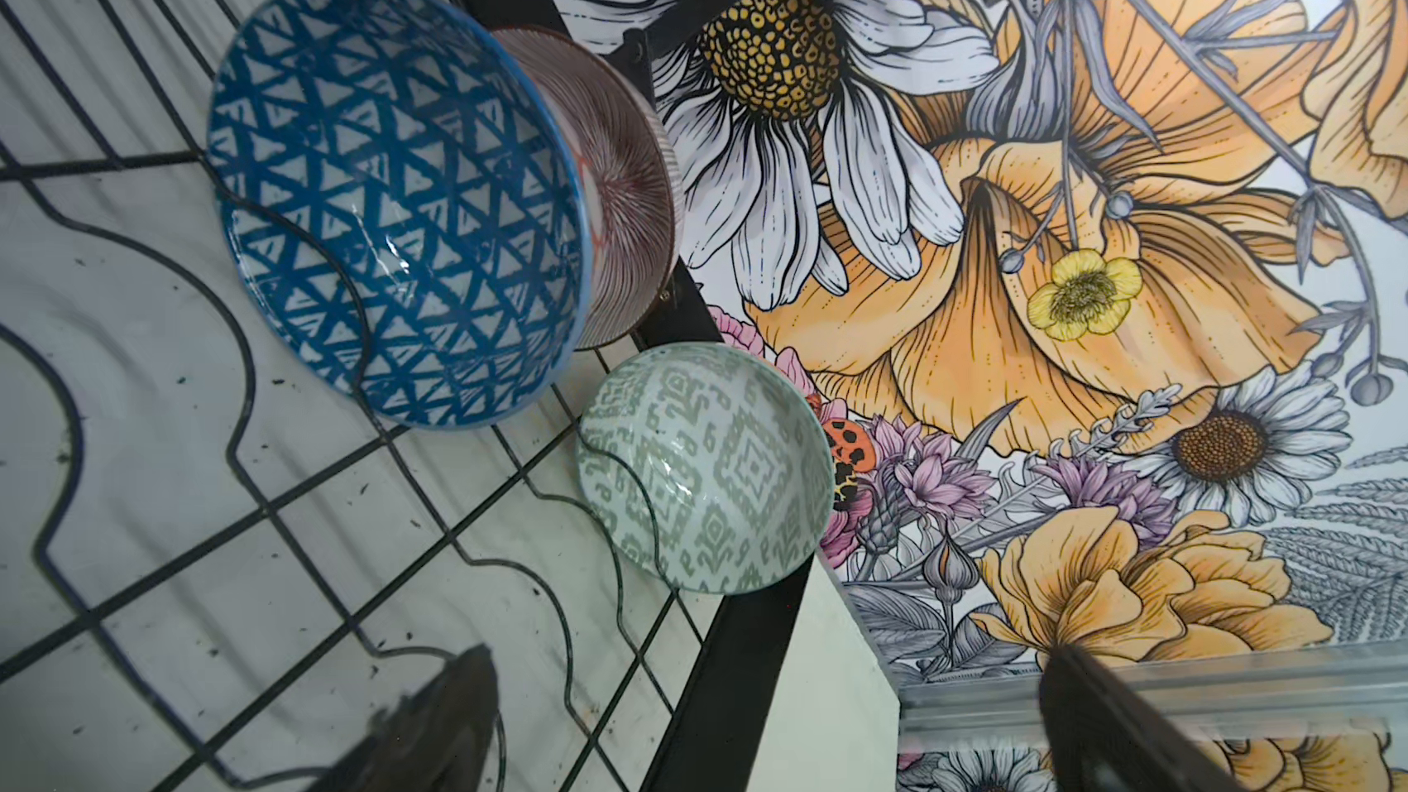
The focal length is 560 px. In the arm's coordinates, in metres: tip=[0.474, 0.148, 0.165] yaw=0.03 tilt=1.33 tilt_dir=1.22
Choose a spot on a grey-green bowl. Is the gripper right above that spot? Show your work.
Grey-green bowl: pixel (696, 410)
Where the gripper would land: (317, 740)
Error right in the picture: about 0.097 m
Error up in the picture: about 0.141 m
Picture right, in the arm's axes = (cos(yaw), sin(yaw)) = (cos(0.03), sin(0.03)) = (1.000, 0.030)
Picture up, in the arm's axes = (-sin(yaw), cos(yaw)) = (-0.030, 1.000)
Move = error right * picture right + error up * picture up = 0.097 * (1.000, 0.030) + 0.141 * (-0.030, 1.000) = (0.093, 0.144) m
Goal = tip + move = (0.474, 0.148) + (0.093, 0.144) = (0.567, 0.292) m
Distance to move = sqrt(0.093^2 + 0.144^2) = 0.171 m
Lined up (within 0.02 m)? 0.171 >= 0.02, so no
